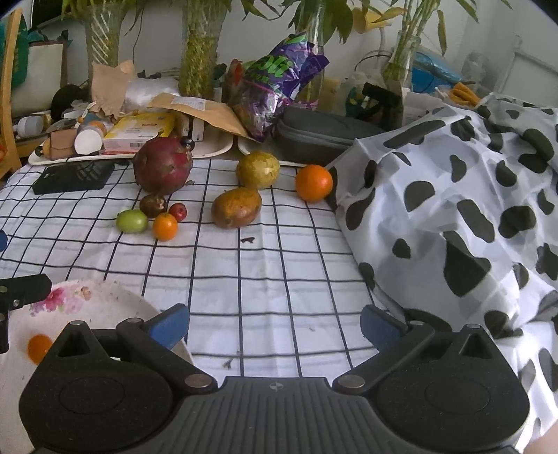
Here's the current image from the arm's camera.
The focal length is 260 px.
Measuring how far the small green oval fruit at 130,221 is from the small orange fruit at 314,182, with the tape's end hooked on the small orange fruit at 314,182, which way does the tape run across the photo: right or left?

Left

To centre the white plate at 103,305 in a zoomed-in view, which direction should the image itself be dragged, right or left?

Right

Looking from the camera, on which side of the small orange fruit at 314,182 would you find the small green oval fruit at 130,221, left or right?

Left

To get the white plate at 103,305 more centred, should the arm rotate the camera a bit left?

Yes

